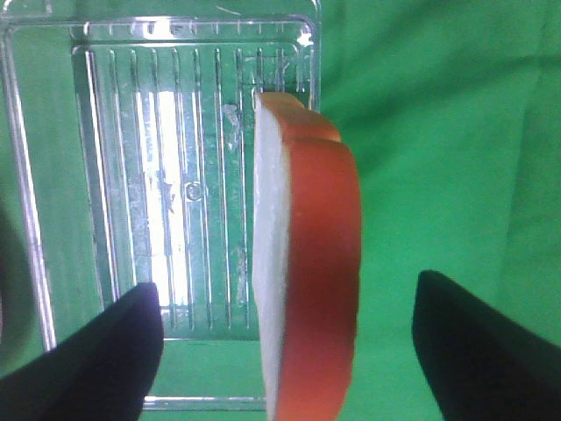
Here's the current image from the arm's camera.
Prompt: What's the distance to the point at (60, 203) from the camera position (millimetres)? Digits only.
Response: 249

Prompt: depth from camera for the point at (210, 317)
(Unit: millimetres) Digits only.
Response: 265

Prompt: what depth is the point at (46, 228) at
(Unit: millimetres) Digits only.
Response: 252

